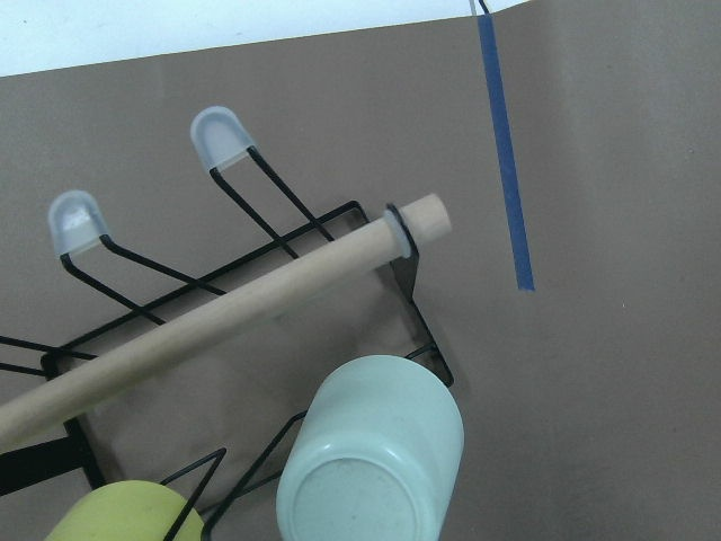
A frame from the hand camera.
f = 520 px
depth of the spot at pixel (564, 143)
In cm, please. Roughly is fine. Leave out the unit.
35

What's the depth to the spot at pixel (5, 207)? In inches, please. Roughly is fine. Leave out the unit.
14

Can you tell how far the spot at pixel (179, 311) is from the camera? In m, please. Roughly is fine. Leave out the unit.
0.35

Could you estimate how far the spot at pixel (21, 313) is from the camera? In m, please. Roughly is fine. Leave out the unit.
0.35

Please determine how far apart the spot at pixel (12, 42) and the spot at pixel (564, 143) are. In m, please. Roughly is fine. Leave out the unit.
0.50

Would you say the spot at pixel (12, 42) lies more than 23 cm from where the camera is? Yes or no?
Yes.

